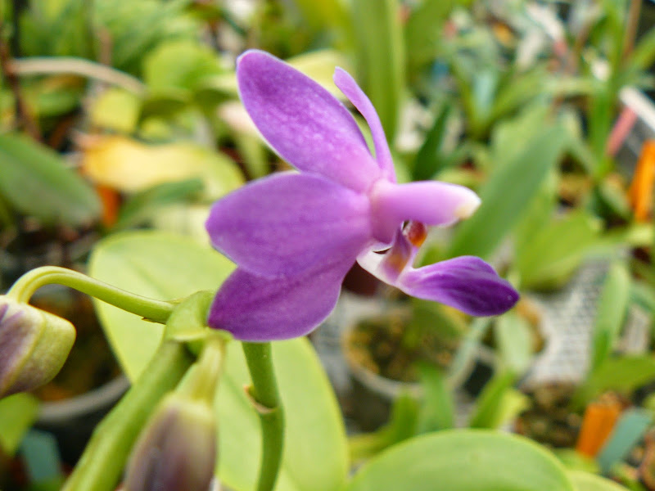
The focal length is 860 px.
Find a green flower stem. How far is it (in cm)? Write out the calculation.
Position in the image: (90, 289)
Edges: (20, 277), (172, 310)
Size in pixels = sqrt((172 - 20)**2 + (310 - 277)**2) = 156 px
True size ~ 2.4 cm
Depth = focal length * true size / size in pixels = 860 * 2.4 / 156 = 13.2 cm
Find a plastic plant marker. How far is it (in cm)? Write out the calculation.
Position in the image: (597, 425)
Edges: (582, 453), (612, 398)
Size in pixels = sqrt((612 - 582)**2 + (453 - 398)**2) = 63 px
True size ~ 2.3 cm
Depth = focal length * true size / size in pixels = 860 * 2.3 / 63 = 31.4 cm
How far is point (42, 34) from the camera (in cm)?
42.6
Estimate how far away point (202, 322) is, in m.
0.130
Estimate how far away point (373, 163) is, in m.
0.138
